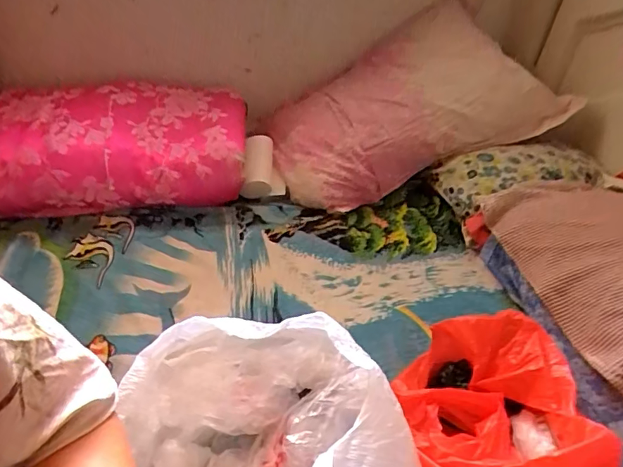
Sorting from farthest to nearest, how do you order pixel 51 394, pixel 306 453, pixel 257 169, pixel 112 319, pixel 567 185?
pixel 257 169, pixel 567 185, pixel 112 319, pixel 306 453, pixel 51 394

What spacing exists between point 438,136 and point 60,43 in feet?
3.096

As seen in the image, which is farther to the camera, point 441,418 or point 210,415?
point 441,418

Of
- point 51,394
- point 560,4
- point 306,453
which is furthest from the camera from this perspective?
point 560,4

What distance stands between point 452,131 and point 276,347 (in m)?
0.604

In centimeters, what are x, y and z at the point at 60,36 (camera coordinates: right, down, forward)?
(-62.8, -49.3, 111.7)

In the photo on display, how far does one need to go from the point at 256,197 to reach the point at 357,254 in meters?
0.271

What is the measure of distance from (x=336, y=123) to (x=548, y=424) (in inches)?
26.90

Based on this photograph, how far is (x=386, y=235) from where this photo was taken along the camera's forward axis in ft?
3.080

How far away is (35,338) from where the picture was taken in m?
0.314

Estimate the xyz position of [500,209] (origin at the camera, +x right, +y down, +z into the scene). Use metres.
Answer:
(0.358, -0.045, 0.878)

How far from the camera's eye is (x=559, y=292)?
0.756 meters

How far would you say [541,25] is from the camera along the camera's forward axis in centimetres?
119.7

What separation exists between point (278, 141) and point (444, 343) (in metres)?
0.572

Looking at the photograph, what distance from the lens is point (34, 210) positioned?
840mm

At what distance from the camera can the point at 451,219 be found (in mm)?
963

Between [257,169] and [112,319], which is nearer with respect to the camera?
[112,319]

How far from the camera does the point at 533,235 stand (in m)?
0.817

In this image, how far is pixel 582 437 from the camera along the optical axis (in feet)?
1.723

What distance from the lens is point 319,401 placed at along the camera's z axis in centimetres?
49.5

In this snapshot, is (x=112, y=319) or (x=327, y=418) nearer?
(x=327, y=418)

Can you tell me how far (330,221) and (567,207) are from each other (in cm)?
44.2

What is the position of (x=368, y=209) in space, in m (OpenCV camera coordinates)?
(0.123, -0.051, 0.987)
